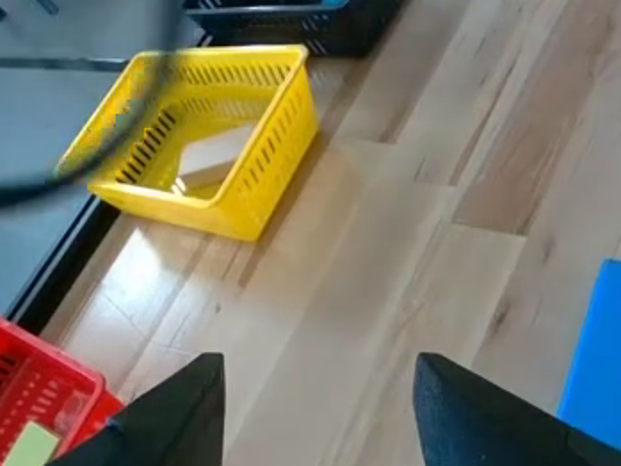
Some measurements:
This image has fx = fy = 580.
Where is the blue block at (614, 358) left-right relative to the gripper fingers, and how far (metres)? Answer in a sentence.
The lateral shift required before the jaws line up with the blue block at (614, 358) is 0.114m to the right.
Please estimate how far the blue block at (614, 358) lies ahead of the gripper tips along its pointing axis. Answer in metres. Answer in a sentence.
Measured along the approach axis, the fingertips are short of the blue block at (614, 358) by 0.092m.
